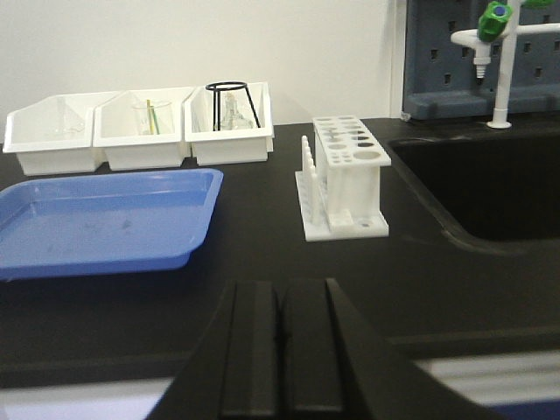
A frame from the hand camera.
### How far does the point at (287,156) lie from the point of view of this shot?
About 82.3 centimetres.

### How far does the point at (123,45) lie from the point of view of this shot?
About 98.3 centimetres.

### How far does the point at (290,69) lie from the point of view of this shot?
About 100.6 centimetres.

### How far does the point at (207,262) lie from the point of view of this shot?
About 48.8 centimetres.

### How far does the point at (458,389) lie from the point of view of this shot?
About 39.1 centimetres.

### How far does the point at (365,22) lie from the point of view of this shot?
About 96.4 centimetres.

